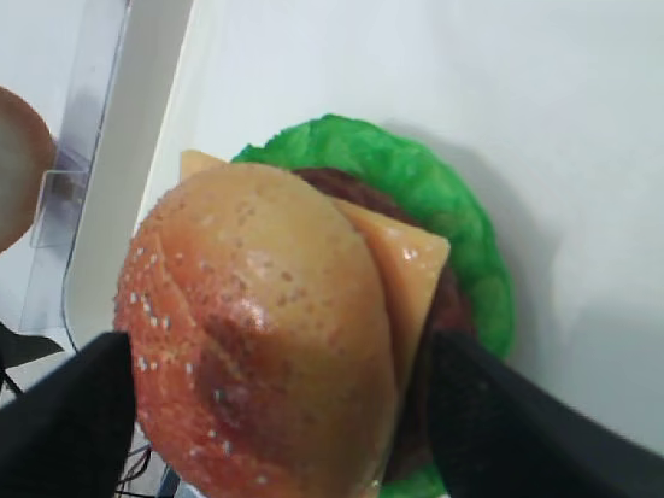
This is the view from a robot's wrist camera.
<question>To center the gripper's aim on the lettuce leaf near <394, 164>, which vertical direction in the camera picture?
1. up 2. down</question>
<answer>1</answer>
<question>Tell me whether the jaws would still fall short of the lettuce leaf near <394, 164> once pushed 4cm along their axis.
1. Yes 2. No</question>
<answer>1</answer>
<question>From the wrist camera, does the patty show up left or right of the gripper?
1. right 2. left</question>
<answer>1</answer>
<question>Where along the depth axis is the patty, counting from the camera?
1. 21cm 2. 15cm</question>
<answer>2</answer>
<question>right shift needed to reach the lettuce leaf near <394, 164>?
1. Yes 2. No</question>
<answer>1</answer>
